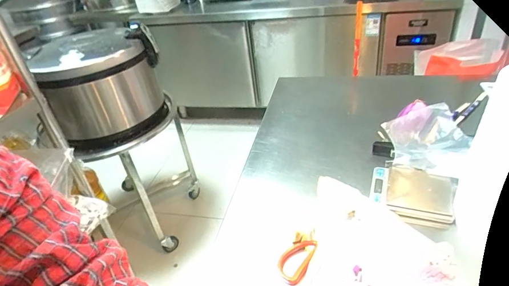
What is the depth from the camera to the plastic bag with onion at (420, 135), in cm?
65.8
